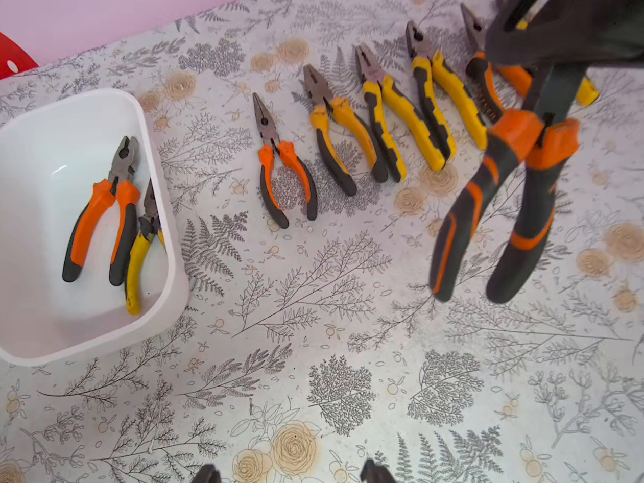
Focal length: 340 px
Suppose the yellow-and-black-handled long-nose pliers at (x=380, y=89) is slid to the right in the camera's view while the gripper stays still. Relative to the gripper, is the yellow-and-black-handled long-nose pliers at (x=380, y=89) moving toward it or away from it?
away from it
If a loop walks image rows from top to bottom, which of the orange-and-black-handled combination pliers at (x=115, y=189) or the yellow-and-black-handled long-nose pliers at (x=380, y=89) does it hit last?
the orange-and-black-handled combination pliers
Which side of the frame, right or left, would you cut away to lose the orange-and-black-handled combination pliers at (x=115, y=189) while keeping the yellow-and-black-handled long-nose pliers at (x=380, y=89)?
left
If a horizontal line swept up the image from its bottom edge, which would it touch first, the yellow-and-black-handled long-nose pliers at (x=380, y=89) or the orange-and-black-handled combination pliers at (x=115, y=189)?
the orange-and-black-handled combination pliers
